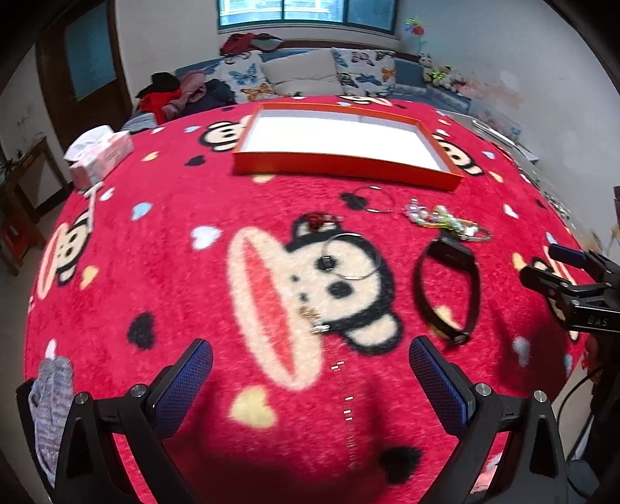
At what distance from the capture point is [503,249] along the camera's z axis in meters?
0.219

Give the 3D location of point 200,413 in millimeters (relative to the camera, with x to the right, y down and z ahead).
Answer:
(-75, 98, 128)

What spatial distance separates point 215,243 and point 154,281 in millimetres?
68

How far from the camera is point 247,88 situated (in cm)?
124.3

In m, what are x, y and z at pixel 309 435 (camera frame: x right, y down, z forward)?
(-0.001, 0.107, 0.126)

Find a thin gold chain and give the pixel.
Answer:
(341, 372)

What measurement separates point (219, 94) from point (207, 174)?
1.310 m

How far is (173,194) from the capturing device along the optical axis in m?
0.248

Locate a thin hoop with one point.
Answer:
[375, 199]

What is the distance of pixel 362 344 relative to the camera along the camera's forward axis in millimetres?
162

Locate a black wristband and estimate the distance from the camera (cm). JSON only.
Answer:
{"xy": [446, 291], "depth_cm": 18.7}

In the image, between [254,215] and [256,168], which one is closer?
[254,215]

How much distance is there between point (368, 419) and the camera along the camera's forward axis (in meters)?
0.132

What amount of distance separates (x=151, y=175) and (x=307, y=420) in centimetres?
36.2

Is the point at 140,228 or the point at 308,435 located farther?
the point at 140,228

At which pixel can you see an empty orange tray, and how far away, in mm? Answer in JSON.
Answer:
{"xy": [349, 164], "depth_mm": 255}

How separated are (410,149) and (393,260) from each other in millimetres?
246

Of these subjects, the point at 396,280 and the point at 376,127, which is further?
the point at 376,127

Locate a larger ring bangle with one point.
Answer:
(355, 260)

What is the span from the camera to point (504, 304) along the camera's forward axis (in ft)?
0.591

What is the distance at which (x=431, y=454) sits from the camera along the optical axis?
4.47 inches

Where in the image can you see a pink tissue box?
[101, 156]

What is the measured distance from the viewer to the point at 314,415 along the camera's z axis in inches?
5.27
